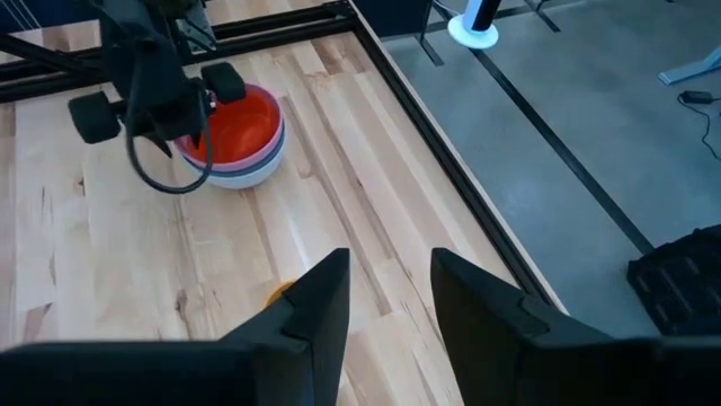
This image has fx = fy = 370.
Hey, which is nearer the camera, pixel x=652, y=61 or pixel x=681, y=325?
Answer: Pixel x=681, y=325 is the nearer one.
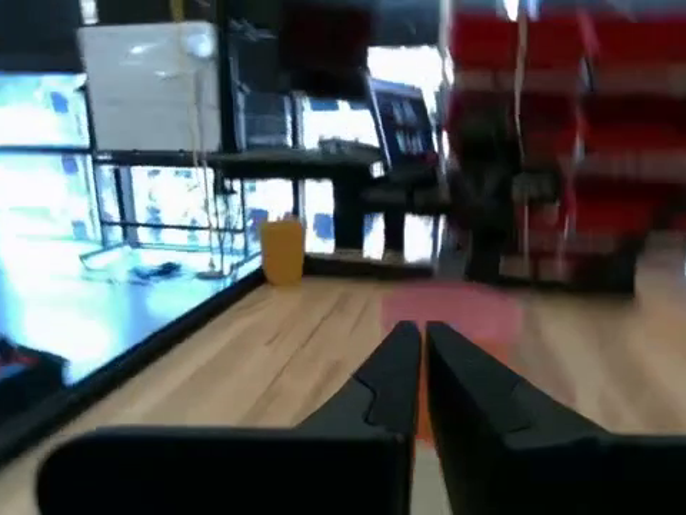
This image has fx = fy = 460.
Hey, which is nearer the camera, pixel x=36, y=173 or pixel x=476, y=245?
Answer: Pixel x=476, y=245 is the nearer one.
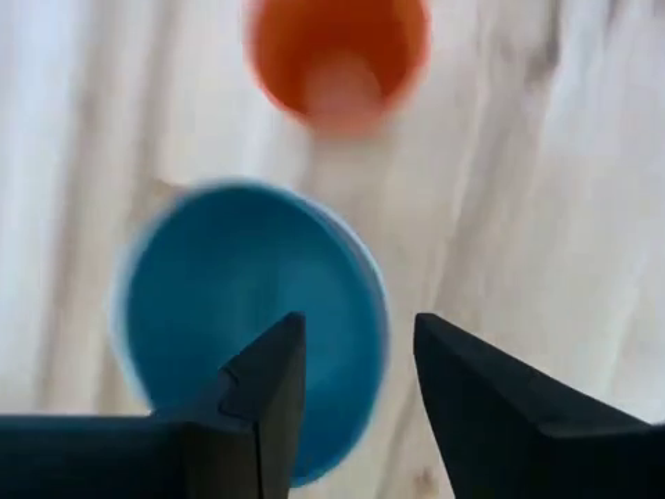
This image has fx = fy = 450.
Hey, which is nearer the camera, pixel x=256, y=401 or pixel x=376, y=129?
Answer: Pixel x=256, y=401 is the nearer one.
